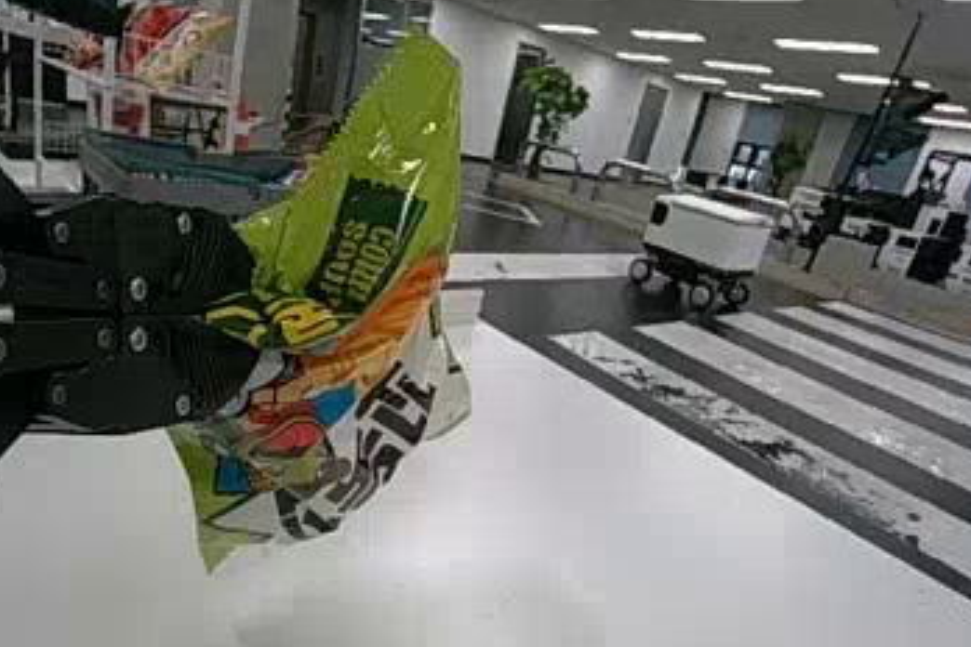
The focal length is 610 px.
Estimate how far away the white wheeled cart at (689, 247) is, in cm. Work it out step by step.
Physical span ~ 78.3 cm
Edges: (647, 232), (754, 271)
Span in pixels = sqrt((754 - 647)**2 + (271 - 232)**2) = 114 px
Distance = focal length * physical span / span in pixels = 610 * 78.3 / 114 = 419.0 cm
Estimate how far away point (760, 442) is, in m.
2.43
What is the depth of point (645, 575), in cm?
40.7
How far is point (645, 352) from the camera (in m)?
3.16
